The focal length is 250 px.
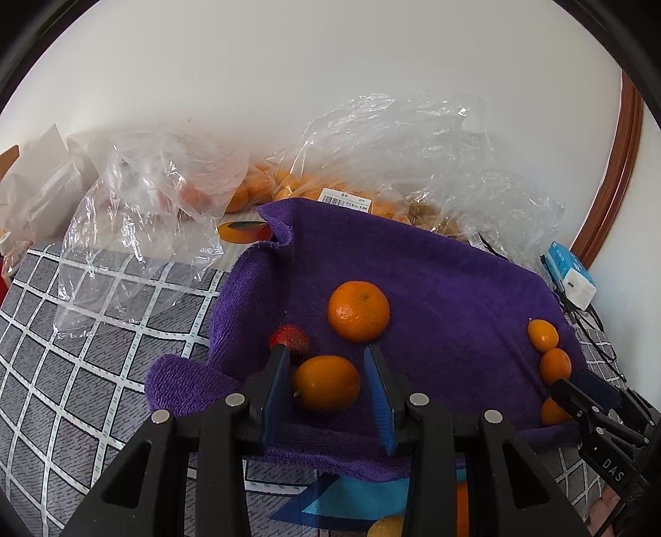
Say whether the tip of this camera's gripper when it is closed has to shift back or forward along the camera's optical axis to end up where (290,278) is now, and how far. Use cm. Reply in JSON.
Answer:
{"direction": "forward", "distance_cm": 5.8}

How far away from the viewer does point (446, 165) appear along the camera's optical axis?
29.5 cm

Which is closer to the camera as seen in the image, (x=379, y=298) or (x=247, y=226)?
(x=379, y=298)

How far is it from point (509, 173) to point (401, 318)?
0.30 m

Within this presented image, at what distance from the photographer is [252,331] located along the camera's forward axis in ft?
0.43

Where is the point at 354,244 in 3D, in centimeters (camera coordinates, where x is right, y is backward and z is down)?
(2.5, -23.3, -3.9)

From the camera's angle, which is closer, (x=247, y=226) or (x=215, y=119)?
(x=247, y=226)

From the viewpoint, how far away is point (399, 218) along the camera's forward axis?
0.27m

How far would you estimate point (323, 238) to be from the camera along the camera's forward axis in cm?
22.8

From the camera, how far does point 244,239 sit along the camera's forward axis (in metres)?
0.23

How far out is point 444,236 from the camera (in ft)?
0.81

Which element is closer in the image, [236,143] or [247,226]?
[247,226]

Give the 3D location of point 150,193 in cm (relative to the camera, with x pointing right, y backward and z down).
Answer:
(-15.9, -17.7, -8.4)

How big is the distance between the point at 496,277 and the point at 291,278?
9.13 inches

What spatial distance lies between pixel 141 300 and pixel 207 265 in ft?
0.20

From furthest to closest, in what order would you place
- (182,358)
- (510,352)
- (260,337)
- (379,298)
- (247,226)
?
(247,226)
(510,352)
(379,298)
(260,337)
(182,358)

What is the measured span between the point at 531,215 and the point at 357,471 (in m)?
0.40

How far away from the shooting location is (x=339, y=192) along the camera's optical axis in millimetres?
273

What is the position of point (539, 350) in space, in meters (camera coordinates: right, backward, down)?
(0.219, -0.187, 0.065)

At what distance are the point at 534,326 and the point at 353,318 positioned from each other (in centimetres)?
20.7

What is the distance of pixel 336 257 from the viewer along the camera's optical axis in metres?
0.23

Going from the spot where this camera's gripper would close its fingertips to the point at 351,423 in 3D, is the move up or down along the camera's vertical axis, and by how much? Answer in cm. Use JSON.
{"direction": "down", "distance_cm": 3.9}

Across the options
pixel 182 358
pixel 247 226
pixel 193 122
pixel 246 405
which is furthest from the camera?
pixel 193 122

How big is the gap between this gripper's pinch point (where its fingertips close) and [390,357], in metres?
0.06

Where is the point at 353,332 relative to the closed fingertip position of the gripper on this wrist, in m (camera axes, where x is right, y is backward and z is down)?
(0.016, -0.022, -0.007)

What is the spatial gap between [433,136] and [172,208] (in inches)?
12.33

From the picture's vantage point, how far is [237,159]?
24.3 cm
